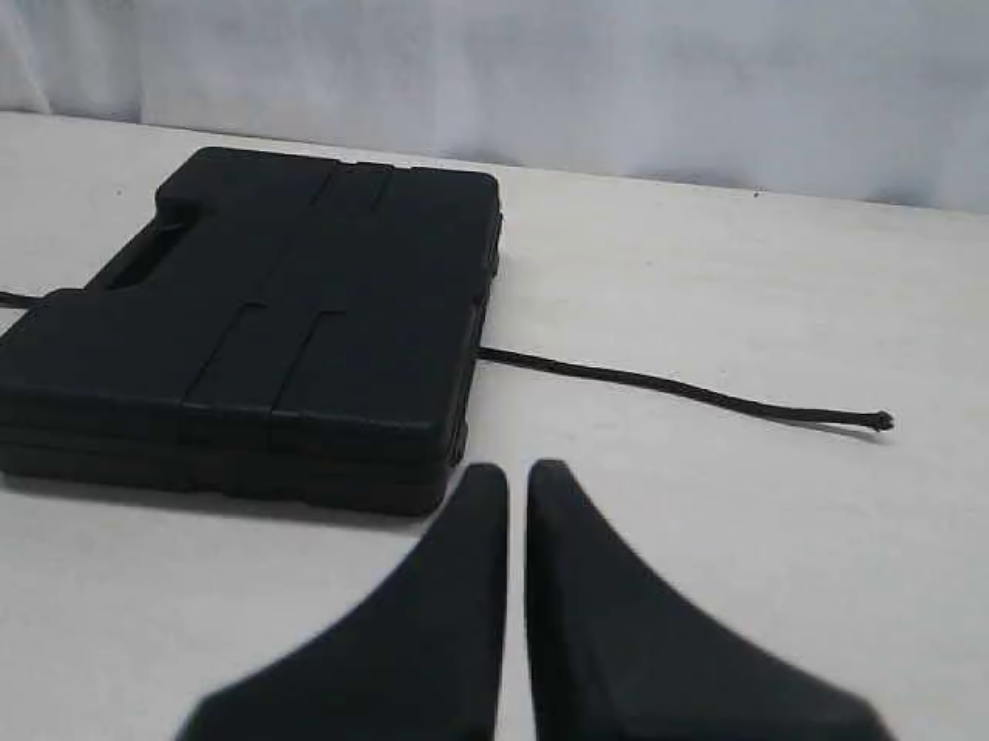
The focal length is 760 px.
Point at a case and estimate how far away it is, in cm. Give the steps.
Position in the image: (272, 346)
Edge pixels: (41, 302), (476, 347)
Apparent span = √((476 − 41)² + (347 − 302)²) = 437 px
Actual span ≈ 21.0 cm
Depth = focal length × actual span ÷ apparent span = 760 × 21.0 ÷ 437 = 36.5 cm
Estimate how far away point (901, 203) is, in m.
0.68
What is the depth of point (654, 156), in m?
0.69
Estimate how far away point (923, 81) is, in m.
0.62
